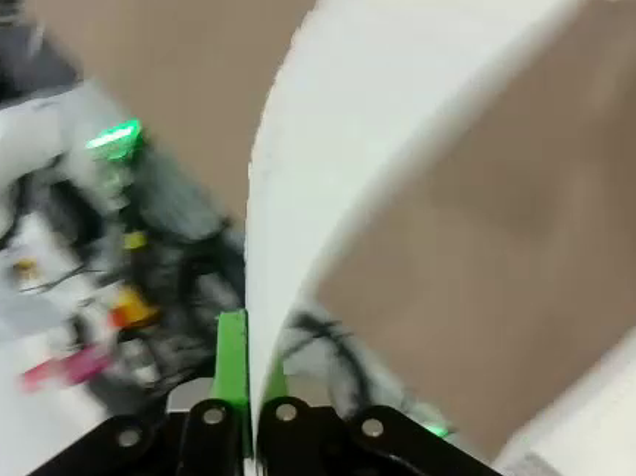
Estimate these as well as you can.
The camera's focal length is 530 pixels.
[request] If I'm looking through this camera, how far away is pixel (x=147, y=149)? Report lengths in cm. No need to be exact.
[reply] Looks like 85 cm.
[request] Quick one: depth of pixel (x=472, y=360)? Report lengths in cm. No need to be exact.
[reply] Its depth is about 45 cm.
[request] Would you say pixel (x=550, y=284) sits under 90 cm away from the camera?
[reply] yes
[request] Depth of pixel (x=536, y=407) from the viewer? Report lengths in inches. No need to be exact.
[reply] The camera is 17 in from pixel (x=536, y=407).
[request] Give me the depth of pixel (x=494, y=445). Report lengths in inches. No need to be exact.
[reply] Close to 18 in.
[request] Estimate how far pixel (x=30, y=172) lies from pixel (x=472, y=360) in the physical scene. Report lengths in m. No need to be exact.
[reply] Somewhere around 0.69 m.
